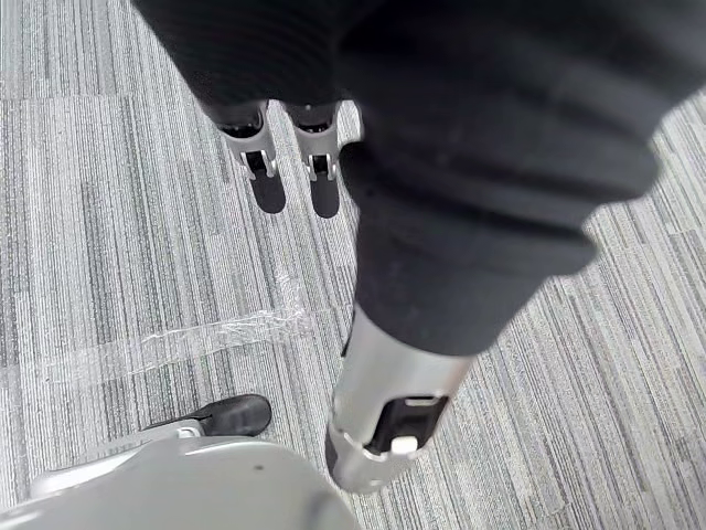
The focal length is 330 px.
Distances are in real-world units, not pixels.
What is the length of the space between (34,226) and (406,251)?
26.80 inches

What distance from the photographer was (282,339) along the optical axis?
0.56 metres

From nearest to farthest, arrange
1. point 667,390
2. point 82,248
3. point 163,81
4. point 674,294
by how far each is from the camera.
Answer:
point 82,248 → point 163,81 → point 667,390 → point 674,294

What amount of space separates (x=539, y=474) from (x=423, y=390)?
76.8 cm

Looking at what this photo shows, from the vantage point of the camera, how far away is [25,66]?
0.56 m

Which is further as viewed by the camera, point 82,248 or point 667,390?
point 667,390

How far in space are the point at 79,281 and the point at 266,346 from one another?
0.957ft

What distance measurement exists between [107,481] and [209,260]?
439 mm

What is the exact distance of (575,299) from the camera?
81.4 cm

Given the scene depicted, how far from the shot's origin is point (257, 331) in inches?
21.86

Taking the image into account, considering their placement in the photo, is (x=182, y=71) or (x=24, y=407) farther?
(x=24, y=407)

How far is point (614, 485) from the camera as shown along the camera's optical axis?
704mm

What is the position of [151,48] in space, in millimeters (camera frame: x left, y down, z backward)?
(403, -430, -638)

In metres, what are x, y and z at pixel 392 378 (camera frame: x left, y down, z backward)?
(-0.006, 0.020, -0.063)

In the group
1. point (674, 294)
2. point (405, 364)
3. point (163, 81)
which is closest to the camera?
point (405, 364)

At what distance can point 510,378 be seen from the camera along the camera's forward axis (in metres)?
0.69

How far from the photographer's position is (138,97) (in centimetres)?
60.3

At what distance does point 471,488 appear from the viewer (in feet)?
1.97

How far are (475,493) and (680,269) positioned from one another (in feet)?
3.10

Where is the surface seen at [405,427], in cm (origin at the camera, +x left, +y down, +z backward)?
(-0.9, 3.2, -7.0)

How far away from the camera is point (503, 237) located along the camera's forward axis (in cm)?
4.5

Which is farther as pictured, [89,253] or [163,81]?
[163,81]

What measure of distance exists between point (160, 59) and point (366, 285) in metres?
0.81
